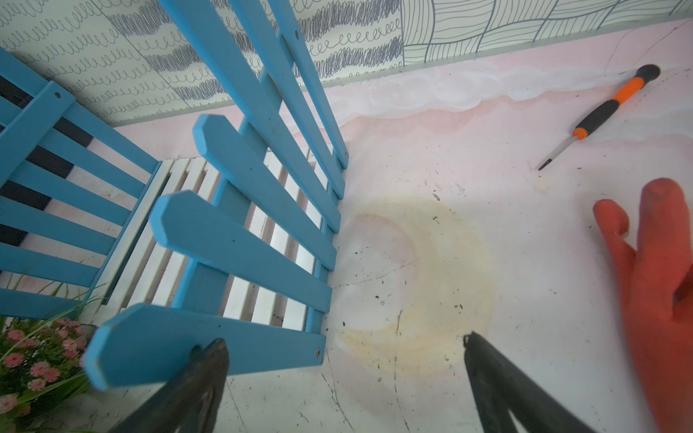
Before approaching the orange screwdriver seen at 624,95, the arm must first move twenty-six centimetres to the right and eight centimetres up.
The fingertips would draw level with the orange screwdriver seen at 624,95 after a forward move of eighteen centimetres.
